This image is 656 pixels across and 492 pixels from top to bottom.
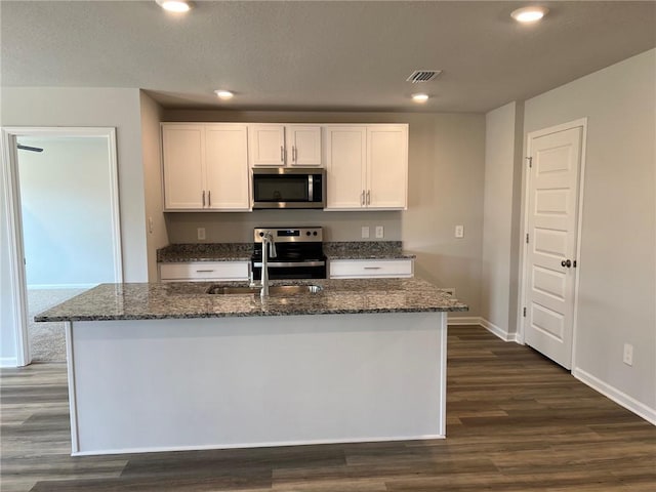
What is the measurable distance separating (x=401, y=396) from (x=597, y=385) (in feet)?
5.88

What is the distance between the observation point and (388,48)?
256 cm

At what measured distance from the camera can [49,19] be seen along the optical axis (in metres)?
2.16

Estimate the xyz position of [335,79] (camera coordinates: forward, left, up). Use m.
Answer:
(3.22, -0.06, 1.31)

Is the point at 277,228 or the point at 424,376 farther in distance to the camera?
the point at 277,228

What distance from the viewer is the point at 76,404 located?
2.25 m

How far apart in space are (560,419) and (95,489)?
275 centimetres

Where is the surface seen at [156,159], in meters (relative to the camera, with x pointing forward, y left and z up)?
(3.93, 1.65, 0.83)

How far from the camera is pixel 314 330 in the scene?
231 cm

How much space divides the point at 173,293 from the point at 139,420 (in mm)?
724

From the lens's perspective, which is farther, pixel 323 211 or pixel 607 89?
pixel 323 211

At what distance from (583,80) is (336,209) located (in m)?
2.39

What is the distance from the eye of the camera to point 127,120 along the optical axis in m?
3.48

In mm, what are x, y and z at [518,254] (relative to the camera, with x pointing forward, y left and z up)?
(4109, -1907, -87)

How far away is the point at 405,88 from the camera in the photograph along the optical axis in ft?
11.5

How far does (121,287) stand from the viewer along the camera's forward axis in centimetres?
269

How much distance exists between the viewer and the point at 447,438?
8.05 ft

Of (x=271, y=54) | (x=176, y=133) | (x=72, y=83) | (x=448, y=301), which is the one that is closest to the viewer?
(x=448, y=301)

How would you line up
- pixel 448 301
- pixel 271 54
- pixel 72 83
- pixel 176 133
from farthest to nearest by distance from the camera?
pixel 176 133 > pixel 72 83 > pixel 271 54 > pixel 448 301

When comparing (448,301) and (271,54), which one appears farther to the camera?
(271,54)

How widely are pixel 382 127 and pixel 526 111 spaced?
4.52ft

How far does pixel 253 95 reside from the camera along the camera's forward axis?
3721 millimetres

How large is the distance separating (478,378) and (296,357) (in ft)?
5.78
